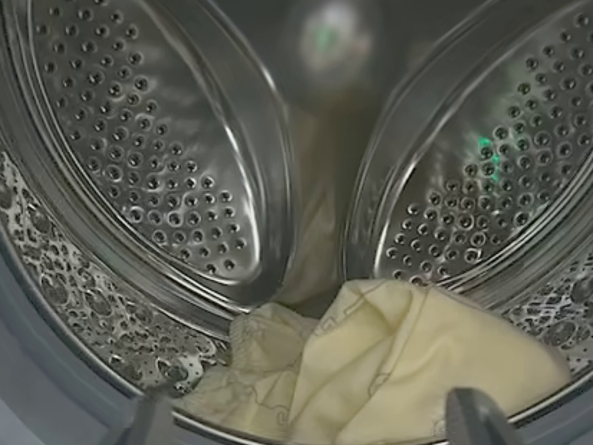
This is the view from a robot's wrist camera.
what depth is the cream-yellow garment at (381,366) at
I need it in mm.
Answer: 343 millimetres
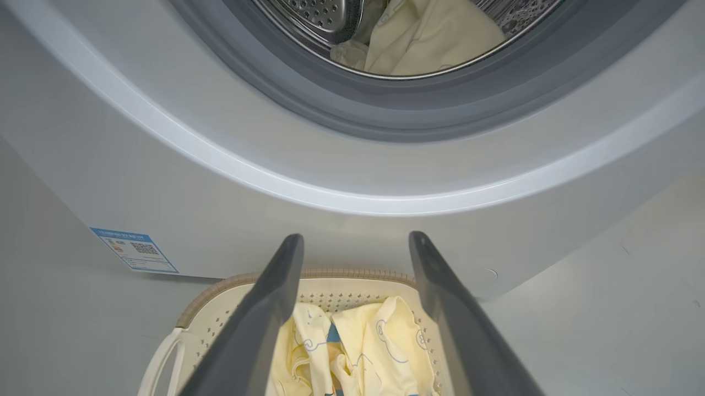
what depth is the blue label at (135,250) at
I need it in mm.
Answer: 225 millimetres
